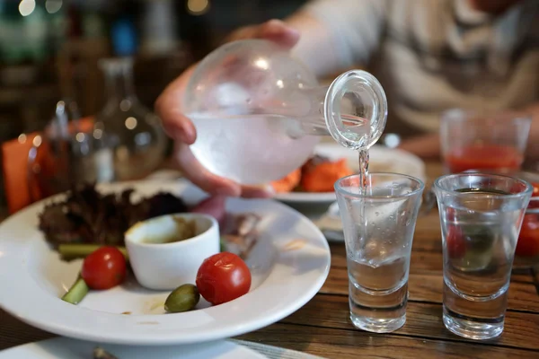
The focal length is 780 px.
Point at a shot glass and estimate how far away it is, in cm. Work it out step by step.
Position in the image: (479, 249)
Edge pixels: (473, 338), (484, 175)
Apparent size = √((484 − 473)² + (338 − 175)²) = 163 px
Real size ≈ 8.8 cm
Distance from the camera = focal length × real size / apparent size = 780 × 8.8 / 163 = 42.1 cm
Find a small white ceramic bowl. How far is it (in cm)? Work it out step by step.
Position in the image: (170, 254)
Edge pixels: (131, 264), (218, 233)
Apparent size = √((218 − 131)² + (264 − 233)²) = 92 px
Real size ≈ 5.6 cm
Distance from the camera = focal length × real size / apparent size = 780 × 5.6 / 92 = 47.5 cm
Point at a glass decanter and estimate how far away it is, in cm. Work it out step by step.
Position in the image: (274, 111)
Edge pixels: (186, 111), (385, 111)
Apparent size = 385 − 186 = 199 px
Real size ≈ 12.6 cm
Distance from the camera = focal length × real size / apparent size = 780 × 12.6 / 199 = 49.4 cm
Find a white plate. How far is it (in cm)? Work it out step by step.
Position in the image: (351, 156)
Edge pixels: (274, 196), (414, 154)
Apparent size = √((414 − 274)² + (196 − 154)²) = 146 px
Real size ≈ 12.5 cm
Distance from the camera = focal length × real size / apparent size = 780 × 12.5 / 146 = 66.8 cm
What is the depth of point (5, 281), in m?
0.455
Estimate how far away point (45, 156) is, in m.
0.625
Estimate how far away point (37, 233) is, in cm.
53.6
